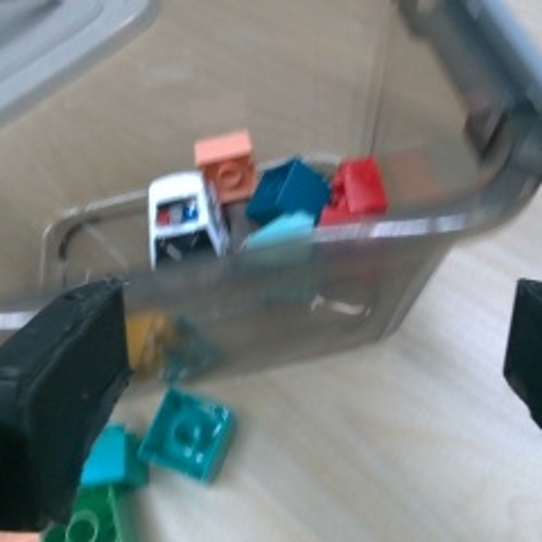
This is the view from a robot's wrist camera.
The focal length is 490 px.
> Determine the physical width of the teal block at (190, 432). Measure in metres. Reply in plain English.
Around 0.034 m across.
